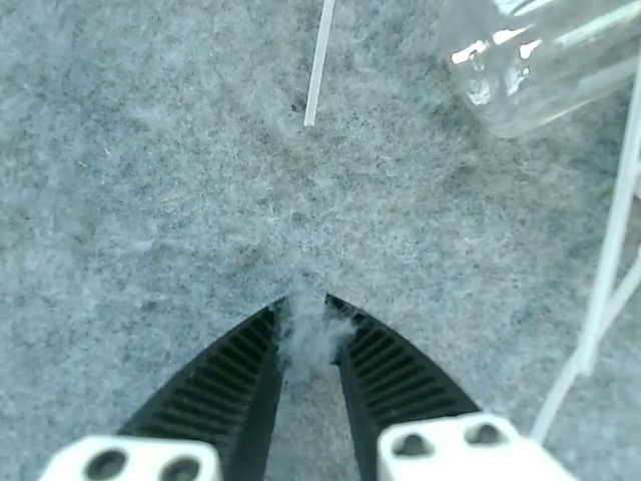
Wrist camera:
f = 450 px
How much distance separates the camera from the spot at (251, 248)? 137 millimeters.
distance from camera to the spot at (506, 235)? 125 millimeters.
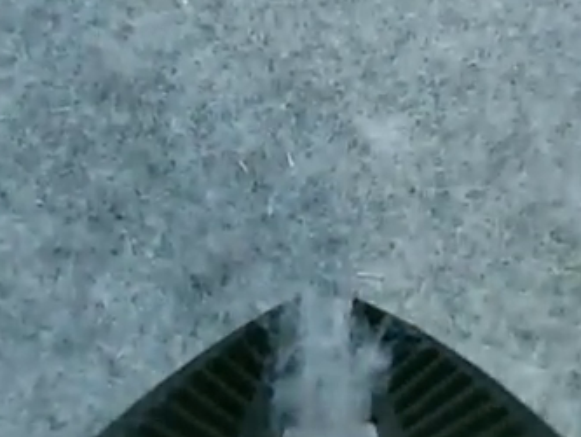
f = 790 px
How much distance separates the camera from the spot at (374, 69)? 151 millimeters.
distance from camera to the spot at (560, 62)? 144 millimeters.
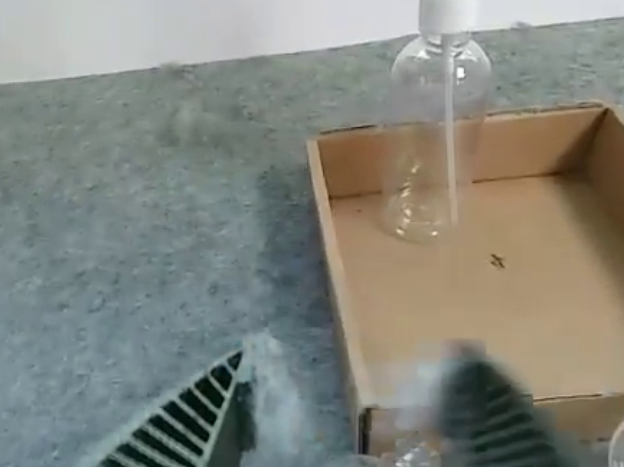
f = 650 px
How much distance separates the camera from the spot at (548, 356)? 276 millimeters.
distance from camera to the spot at (252, 232)? 334 millimeters.
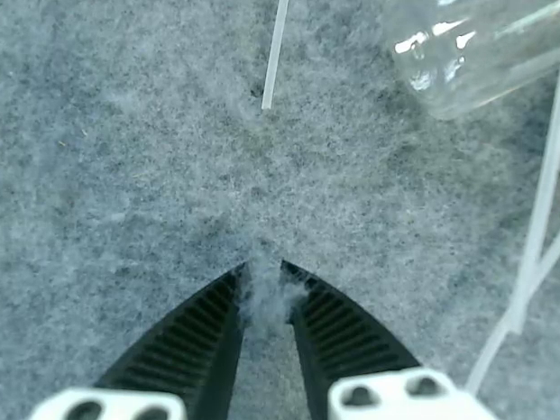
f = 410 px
How much distance separates the camera from the spot at (491, 386)? 122 millimeters.
distance from camera to the spot at (421, 182)? 127 millimeters.
